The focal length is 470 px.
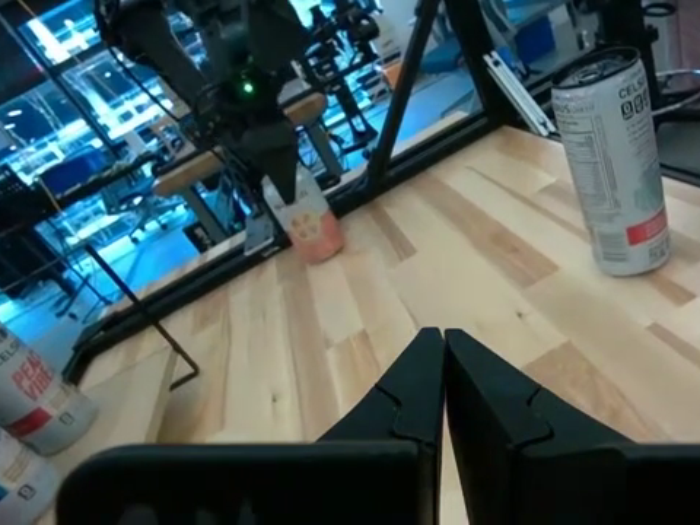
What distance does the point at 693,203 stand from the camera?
36.7 cm

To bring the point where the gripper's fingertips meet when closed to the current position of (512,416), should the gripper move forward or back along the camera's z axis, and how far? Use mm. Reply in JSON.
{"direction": "back", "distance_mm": 45}

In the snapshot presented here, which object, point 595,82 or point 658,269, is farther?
point 658,269

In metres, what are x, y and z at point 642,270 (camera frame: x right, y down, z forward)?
(0.216, 0.006, 0.329)

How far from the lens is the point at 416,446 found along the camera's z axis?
3.6 centimetres

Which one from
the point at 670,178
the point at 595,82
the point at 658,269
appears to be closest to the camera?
the point at 595,82

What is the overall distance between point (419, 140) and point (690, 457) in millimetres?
759

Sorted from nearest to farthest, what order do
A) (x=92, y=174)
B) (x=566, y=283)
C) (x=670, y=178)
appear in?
(x=566, y=283), (x=670, y=178), (x=92, y=174)

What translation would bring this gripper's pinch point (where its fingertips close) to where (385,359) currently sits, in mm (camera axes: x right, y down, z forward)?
(10, 62, 292)

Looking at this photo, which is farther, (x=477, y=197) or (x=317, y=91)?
(x=317, y=91)

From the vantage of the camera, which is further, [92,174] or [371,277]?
[92,174]

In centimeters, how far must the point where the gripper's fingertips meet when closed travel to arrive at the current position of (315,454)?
7.6

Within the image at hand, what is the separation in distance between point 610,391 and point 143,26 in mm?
576

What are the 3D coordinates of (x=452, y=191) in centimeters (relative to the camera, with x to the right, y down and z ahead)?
(13.2, -9.0, 59.6)

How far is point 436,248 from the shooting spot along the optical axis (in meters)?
0.50

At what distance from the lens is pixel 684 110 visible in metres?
1.85

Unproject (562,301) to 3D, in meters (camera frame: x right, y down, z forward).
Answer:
(0.165, 0.030, 0.353)

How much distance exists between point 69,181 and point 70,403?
3.17 metres

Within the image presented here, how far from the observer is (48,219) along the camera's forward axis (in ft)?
10.30

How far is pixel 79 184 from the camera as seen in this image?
317.5 cm

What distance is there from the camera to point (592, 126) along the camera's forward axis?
0.926 ft

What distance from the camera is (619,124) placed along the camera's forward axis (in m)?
0.28

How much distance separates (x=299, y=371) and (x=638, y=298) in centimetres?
29.2

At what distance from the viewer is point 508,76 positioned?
2.072ft

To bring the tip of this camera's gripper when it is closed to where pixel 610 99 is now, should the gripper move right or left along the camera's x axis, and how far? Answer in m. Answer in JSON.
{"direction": "right", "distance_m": 0.136}

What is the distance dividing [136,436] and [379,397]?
39.9cm

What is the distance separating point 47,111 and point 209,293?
317.8 centimetres
